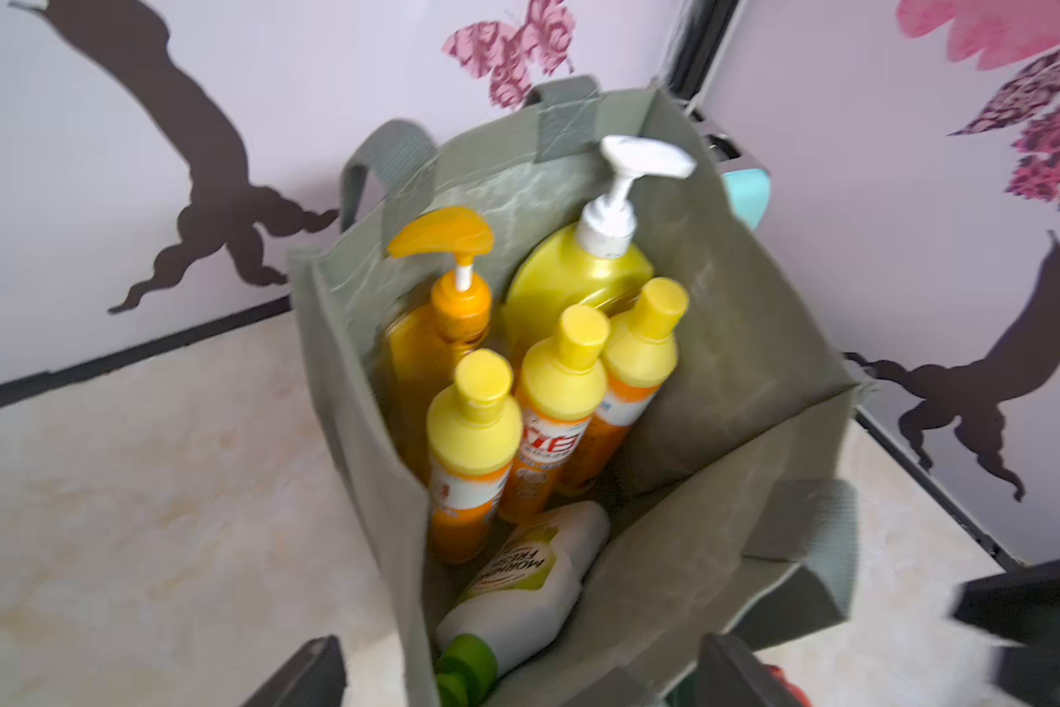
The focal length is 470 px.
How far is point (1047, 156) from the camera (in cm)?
43.6
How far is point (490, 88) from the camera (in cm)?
53.9
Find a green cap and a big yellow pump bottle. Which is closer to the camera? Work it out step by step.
Green cap: at (465, 667), depth ≈ 24.5 cm
Big yellow pump bottle: at (437, 333), depth ≈ 28.3 cm
Depths: 24.5 < 28.3
Answer: green cap
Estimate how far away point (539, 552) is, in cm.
32.1
